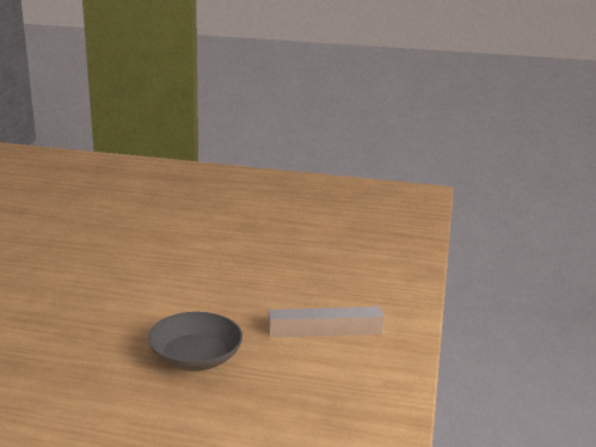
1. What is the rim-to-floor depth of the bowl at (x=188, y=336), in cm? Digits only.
1.8
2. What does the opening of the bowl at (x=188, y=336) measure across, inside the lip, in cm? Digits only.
8.6
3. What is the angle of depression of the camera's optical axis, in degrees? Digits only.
24
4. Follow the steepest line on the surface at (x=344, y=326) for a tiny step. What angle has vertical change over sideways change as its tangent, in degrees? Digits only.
90
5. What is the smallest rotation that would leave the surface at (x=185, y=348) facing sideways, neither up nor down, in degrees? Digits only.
90
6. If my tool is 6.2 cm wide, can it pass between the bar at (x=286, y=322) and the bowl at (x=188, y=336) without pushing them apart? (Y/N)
N
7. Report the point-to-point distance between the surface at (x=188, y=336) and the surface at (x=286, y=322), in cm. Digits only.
9.7
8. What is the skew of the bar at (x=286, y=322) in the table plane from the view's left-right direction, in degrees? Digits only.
8
